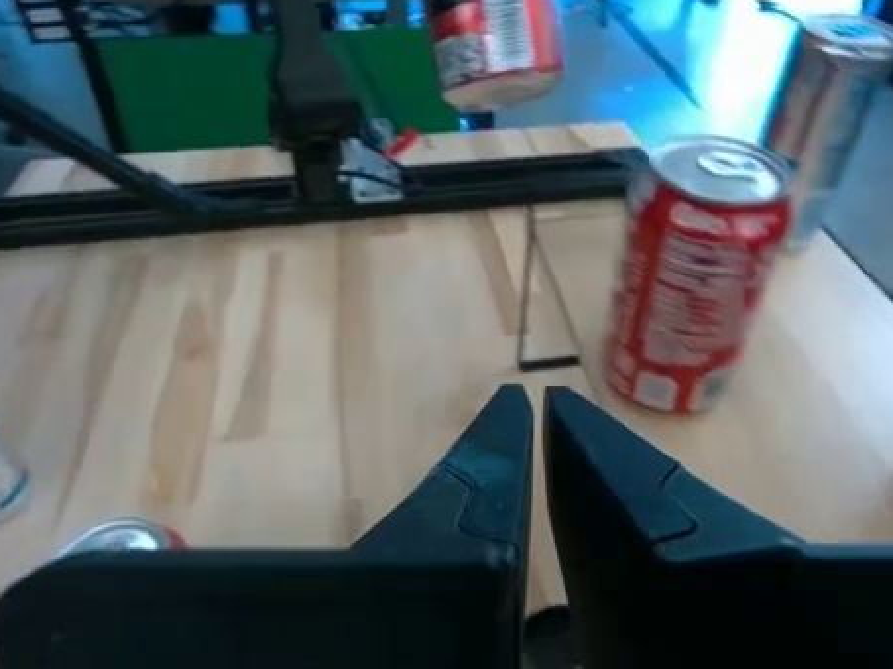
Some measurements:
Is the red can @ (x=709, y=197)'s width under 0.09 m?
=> yes
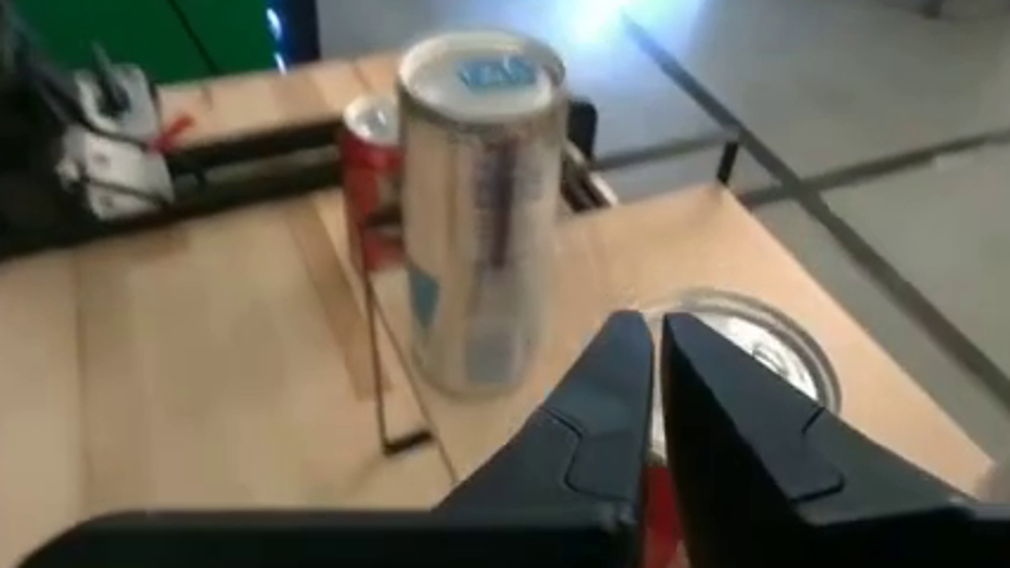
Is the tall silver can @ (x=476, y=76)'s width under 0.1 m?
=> yes
